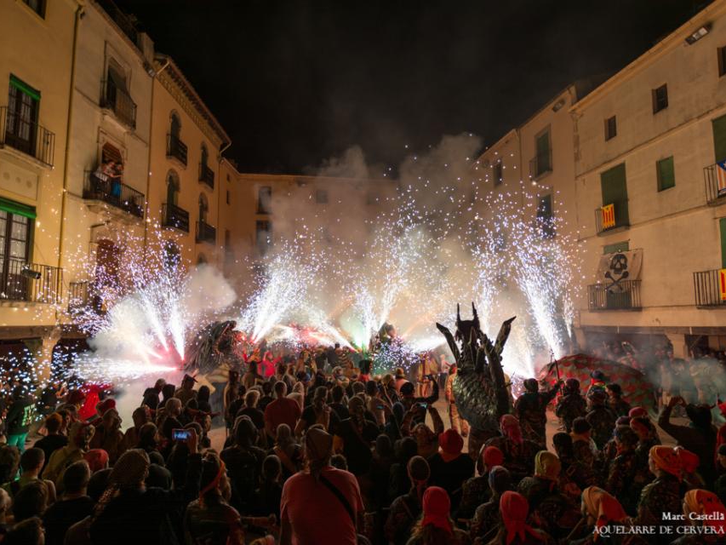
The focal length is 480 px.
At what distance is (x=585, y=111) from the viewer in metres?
19.6

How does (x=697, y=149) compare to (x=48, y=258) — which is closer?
(x=48, y=258)

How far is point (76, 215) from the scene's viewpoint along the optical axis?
13645 millimetres

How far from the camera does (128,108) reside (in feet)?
54.5

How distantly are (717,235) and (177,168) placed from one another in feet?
64.9

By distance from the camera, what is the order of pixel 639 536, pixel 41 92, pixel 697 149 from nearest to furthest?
pixel 639 536 < pixel 41 92 < pixel 697 149

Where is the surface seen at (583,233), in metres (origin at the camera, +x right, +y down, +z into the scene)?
(8.90, -1.56, 19.80)

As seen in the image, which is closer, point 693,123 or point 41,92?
point 41,92

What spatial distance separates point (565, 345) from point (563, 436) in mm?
17320

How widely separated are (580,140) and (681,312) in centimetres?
811

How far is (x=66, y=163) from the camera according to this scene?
13.3 metres

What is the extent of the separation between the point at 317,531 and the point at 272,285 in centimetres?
2560

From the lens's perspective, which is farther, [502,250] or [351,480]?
[502,250]

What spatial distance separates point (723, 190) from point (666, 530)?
14.1 metres

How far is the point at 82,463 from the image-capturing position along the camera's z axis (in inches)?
120

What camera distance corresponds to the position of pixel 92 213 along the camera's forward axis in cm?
1433

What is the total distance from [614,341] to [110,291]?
17681 mm

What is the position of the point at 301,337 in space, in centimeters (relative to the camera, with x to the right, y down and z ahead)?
(-287, 304, 2247)

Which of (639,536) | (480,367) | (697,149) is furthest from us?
(697,149)

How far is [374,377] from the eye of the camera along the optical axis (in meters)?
12.0

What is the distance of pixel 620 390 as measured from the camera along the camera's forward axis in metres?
6.46

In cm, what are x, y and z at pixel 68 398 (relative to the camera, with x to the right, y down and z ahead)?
(-416, 178, 670)

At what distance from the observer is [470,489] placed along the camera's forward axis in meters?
3.62
